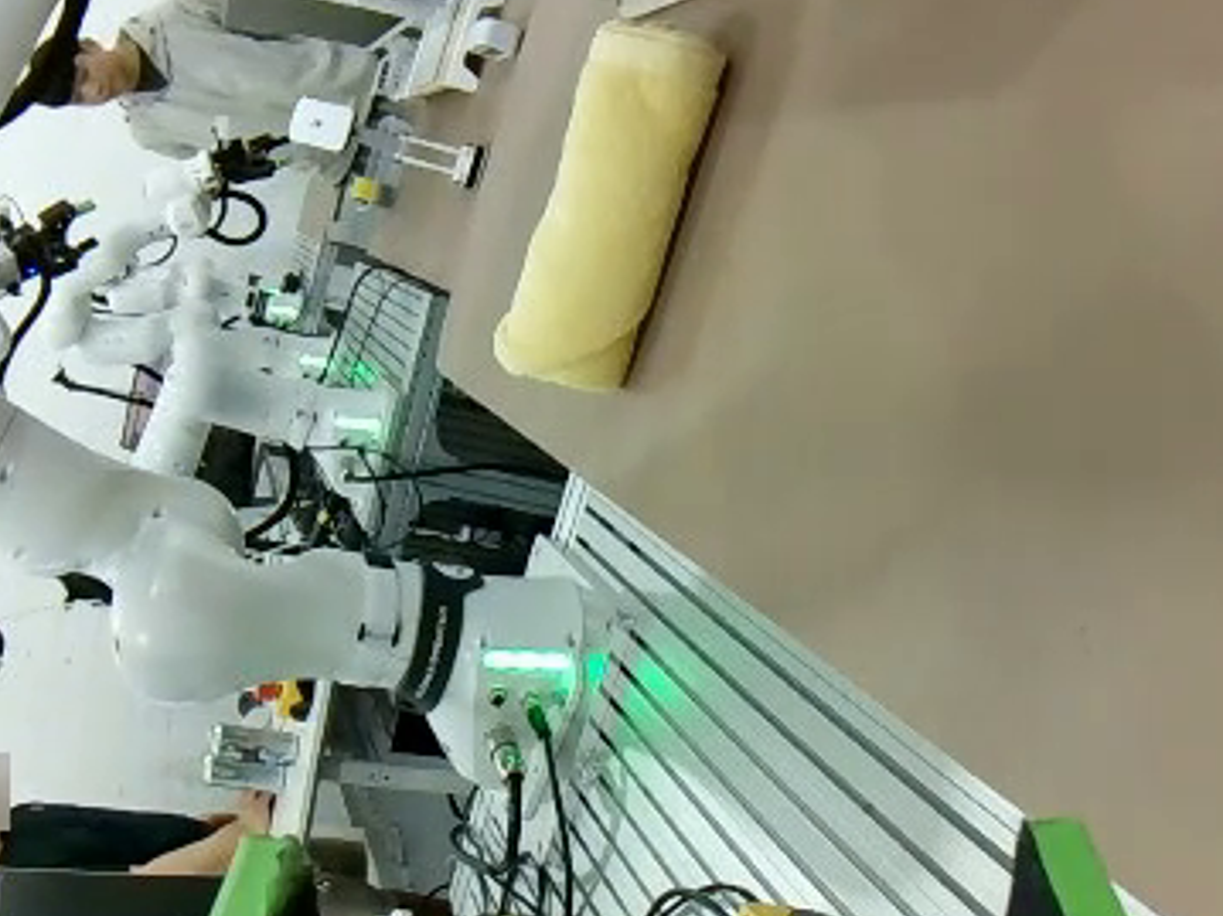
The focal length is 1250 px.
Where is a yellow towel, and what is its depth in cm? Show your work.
Position in the image: (645, 97)
Endpoints: (553, 379), (668, 29)
Size in the image = sqrt((668 - 553)**2 + (379 - 29)**2) = 368 px
Actual size ~ 20.6 cm
Depth = focal length * actual size / size in the image = 1250 * 20.6 / 368 = 70.0 cm
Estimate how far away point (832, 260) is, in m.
0.54
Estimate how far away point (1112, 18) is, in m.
0.39
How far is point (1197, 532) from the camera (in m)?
0.33
